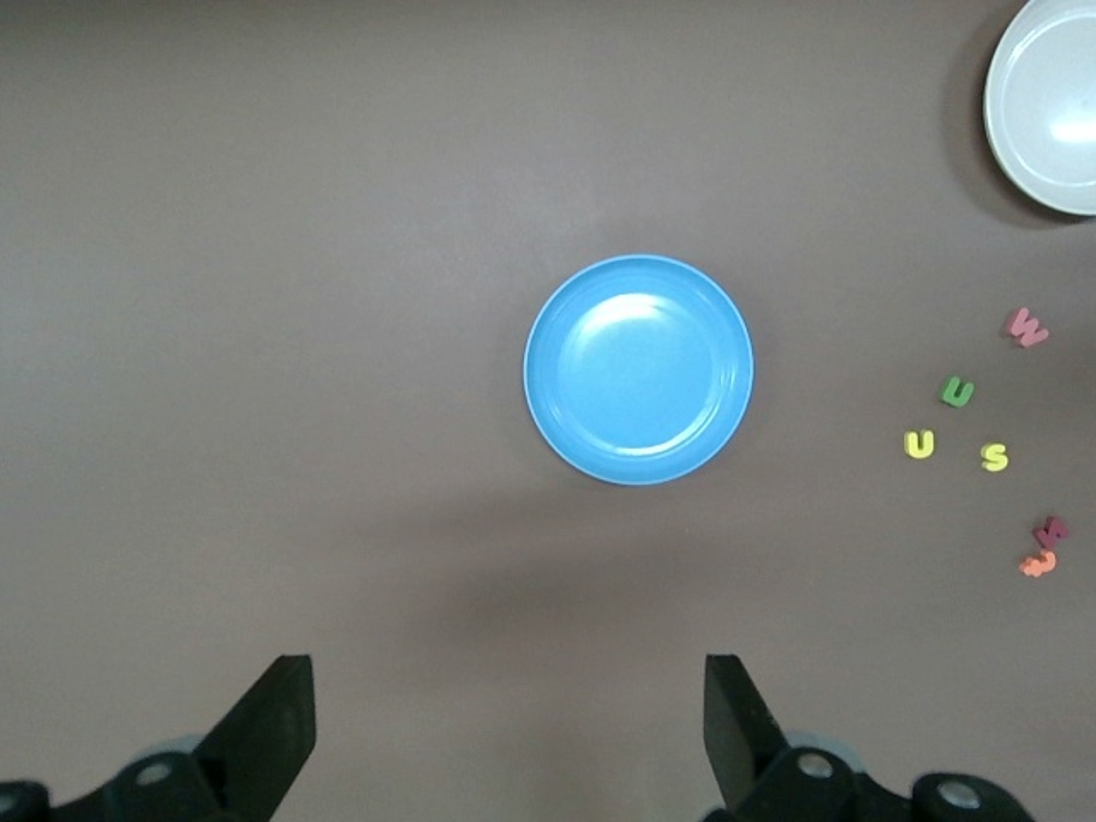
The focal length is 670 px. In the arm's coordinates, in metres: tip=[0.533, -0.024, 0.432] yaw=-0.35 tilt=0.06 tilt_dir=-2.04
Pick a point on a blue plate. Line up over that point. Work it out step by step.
Blue plate: at (637, 351)
Spot straight below the gripper: (545, 417)
Gap right in the picture ≈ 0.082 m
Gap up in the picture ≈ 0.055 m
Picture right, in the arm's axes = (cos(yaw), sin(yaw)) = (cos(-0.35), sin(-0.35)) = (0.939, -0.343)
Picture up, in the arm's axes = (-sin(yaw), cos(yaw)) = (0.343, 0.939)
Move = gap right * picture right + gap up * picture up = 0.082 * (0.939, -0.343) + 0.055 * (0.343, 0.939) = (0.096, 0.024) m
New position = tip + move = (0.533, -0.024) + (0.096, 0.024) = (0.629, 0.000) m
Distance to move = sqrt(0.096^2 + 0.024^2) = 0.099 m
Lined up already (within 0.02 m)? 0.099 >= 0.02, so no
